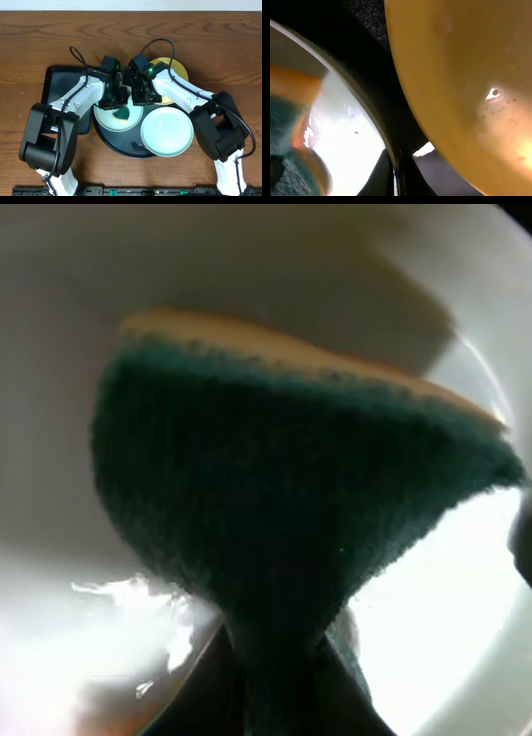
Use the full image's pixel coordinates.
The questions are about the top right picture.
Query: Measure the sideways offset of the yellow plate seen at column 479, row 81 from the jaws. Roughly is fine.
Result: 4 cm to the right
